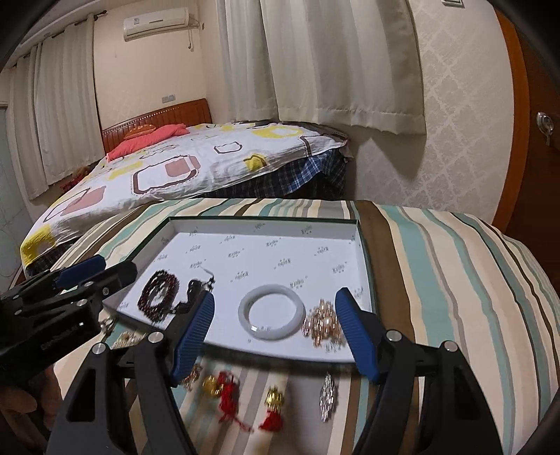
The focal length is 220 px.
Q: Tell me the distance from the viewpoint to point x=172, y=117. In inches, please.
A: ~82.1 inches.
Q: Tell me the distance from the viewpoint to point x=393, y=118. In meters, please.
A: ~0.553 meters.
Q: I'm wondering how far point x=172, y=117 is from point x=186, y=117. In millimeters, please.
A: ~179 millimeters.
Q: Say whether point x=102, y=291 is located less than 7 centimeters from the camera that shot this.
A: No.
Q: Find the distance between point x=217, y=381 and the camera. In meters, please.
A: ~0.155 meters.
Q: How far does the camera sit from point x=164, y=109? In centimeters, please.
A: ~199.3 centimeters.
